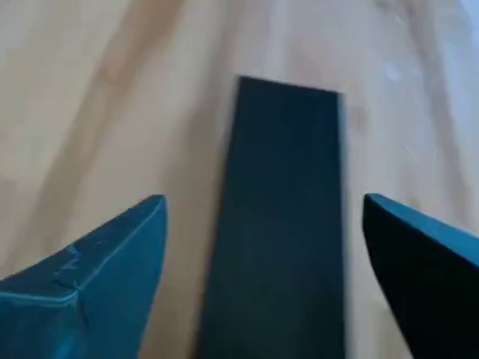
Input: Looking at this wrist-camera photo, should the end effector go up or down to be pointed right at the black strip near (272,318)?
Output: down
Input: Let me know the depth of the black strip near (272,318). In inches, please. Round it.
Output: 5
